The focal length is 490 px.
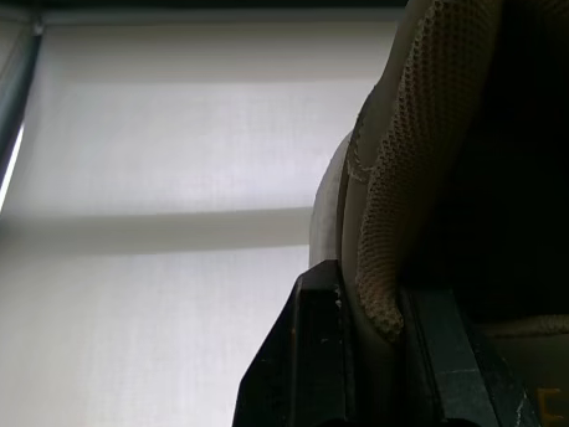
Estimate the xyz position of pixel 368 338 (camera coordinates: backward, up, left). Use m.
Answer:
(-0.073, -0.019, -0.013)

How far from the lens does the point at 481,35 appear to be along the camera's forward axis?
64 millimetres

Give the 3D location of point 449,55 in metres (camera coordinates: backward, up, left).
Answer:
(-0.065, 0.021, -0.022)

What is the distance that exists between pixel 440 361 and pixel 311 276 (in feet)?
0.083

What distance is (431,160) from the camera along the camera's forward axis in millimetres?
68

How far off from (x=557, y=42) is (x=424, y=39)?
23mm

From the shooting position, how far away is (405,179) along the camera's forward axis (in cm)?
6.9

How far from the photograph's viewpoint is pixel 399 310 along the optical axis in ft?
0.246

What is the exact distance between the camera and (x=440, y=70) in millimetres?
65

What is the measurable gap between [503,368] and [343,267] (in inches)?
1.12

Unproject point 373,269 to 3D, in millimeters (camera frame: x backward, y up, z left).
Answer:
(-74, -9, -14)

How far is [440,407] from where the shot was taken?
0.061m

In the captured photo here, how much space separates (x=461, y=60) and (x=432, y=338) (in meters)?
0.039

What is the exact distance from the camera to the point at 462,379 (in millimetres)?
64

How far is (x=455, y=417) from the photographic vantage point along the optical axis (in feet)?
0.195

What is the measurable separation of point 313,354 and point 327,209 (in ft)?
0.112

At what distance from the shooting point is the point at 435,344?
6.8cm
